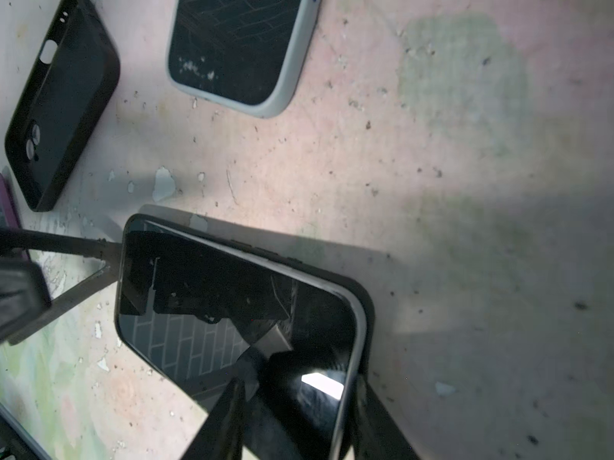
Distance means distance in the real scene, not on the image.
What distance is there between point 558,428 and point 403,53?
0.394 ft

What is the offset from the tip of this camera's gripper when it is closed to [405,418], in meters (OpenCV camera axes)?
(0.042, 0.011, 0.004)

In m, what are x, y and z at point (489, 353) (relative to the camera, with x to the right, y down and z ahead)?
(0.058, 0.037, 0.085)

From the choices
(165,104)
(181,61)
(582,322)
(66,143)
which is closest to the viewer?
(582,322)

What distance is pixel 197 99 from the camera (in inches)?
5.31

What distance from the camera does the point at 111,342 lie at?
178mm

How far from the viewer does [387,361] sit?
9.8 centimetres

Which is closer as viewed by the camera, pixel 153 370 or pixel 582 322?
pixel 582 322

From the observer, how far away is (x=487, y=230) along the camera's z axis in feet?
0.277

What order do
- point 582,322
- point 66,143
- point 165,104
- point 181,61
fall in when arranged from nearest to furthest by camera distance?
point 582,322
point 181,61
point 165,104
point 66,143

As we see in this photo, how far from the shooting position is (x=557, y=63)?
7.7 cm

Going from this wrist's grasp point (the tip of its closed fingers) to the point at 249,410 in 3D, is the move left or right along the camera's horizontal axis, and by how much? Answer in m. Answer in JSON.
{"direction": "left", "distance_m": 0.019}

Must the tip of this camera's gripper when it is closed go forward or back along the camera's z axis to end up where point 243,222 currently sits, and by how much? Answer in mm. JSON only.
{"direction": "forward", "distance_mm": 32}

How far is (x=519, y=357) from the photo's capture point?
0.082m

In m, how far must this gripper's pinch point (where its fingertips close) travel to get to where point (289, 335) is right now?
0.017

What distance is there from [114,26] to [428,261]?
223 millimetres

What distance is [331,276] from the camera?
0.106 metres

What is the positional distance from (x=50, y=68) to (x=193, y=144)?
160mm

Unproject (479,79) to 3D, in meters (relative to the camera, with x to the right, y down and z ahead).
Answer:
(0.053, -0.044, 0.085)

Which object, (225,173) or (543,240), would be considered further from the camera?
(225,173)

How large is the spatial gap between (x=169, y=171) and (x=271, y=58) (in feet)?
0.277

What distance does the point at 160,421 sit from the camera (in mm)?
157

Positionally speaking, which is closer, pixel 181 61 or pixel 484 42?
pixel 484 42

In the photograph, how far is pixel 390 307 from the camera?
3.82 inches

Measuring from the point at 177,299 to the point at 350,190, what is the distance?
9.9 cm

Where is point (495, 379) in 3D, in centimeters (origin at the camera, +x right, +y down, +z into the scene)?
(6.0, 4.5, 8.4)
